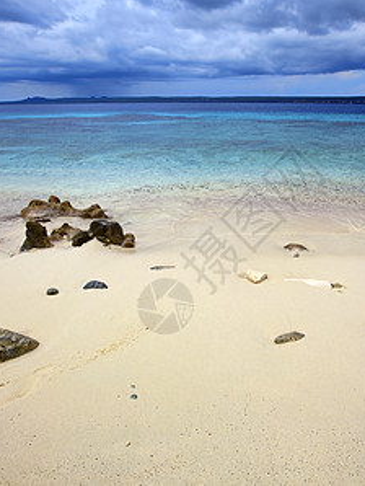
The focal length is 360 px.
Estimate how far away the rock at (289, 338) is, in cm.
381.2
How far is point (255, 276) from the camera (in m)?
5.25
